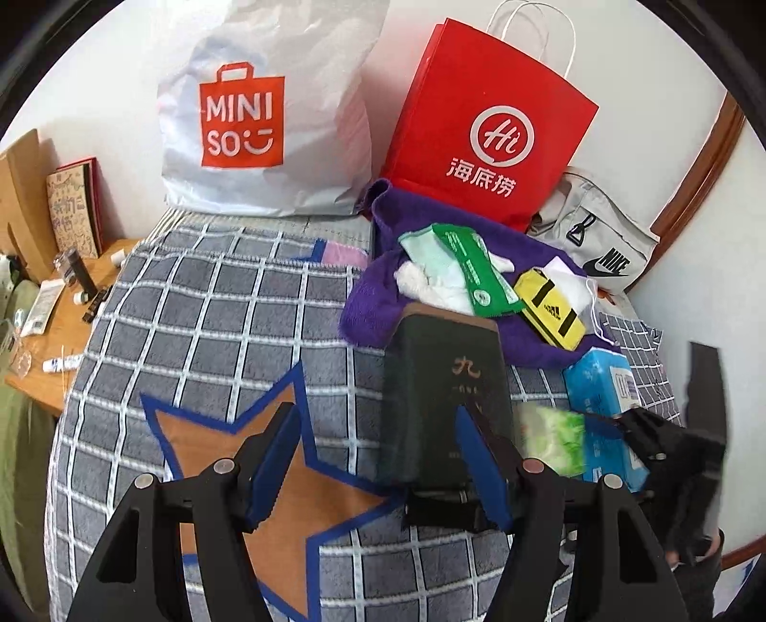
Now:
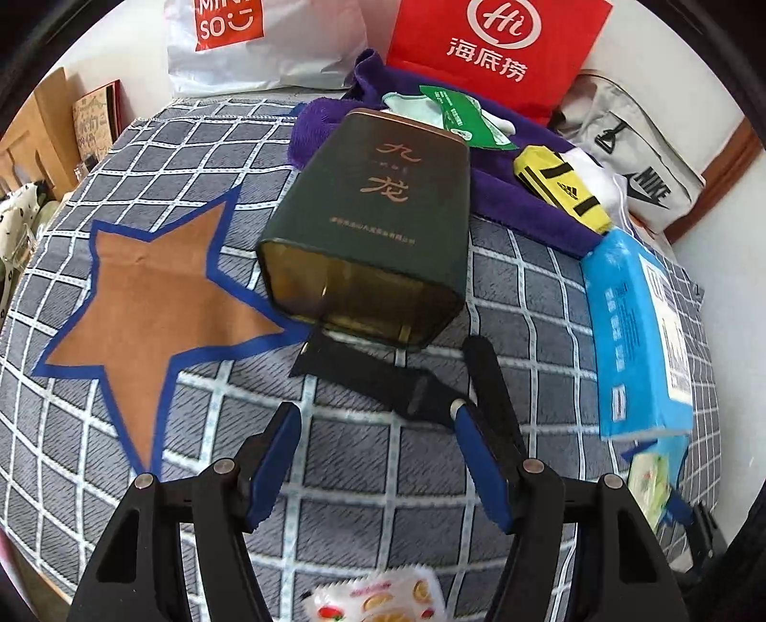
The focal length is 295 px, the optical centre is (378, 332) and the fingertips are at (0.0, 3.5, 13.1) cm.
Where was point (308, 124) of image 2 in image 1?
[359, 306]
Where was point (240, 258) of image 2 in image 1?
[334, 449]
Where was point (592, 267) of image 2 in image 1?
[573, 378]
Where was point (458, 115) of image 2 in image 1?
[474, 269]
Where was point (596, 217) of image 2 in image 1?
[575, 333]
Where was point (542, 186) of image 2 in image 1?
[536, 318]
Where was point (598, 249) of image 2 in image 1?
[578, 366]
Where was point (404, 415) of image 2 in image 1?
[472, 530]
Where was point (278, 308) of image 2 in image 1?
[380, 487]
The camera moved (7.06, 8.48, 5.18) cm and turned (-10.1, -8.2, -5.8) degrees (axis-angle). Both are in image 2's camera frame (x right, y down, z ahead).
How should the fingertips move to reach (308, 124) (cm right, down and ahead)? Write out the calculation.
In image 1: (359, 306)
Lens distortion: too large to triangulate
Estimated depth ≈ 16.0 cm
Right of the camera ≈ -4.8 cm
Down from the camera ≈ -14.2 cm
From the fingertips = (right, down, depth) - fingertips = (-4.8, -14.2, 16.0) - (0.0, 3.5, 13.1) = (-4.8, -17.7, 2.9) cm
Would closing now pinch that exact spot? no
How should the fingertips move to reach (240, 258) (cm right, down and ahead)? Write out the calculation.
In image 1: (334, 449)
Lens distortion: too large to triangulate
Estimated depth ≈ 15.1 cm
Right of the camera ≈ -7.9 cm
Down from the camera ≈ -4.2 cm
From the fingertips = (right, down, depth) - fingertips = (-7.9, -4.2, 15.1) - (0.0, 3.5, 13.1) = (-7.9, -7.7, 2.0) cm
Would closing now pinch that exact spot? no
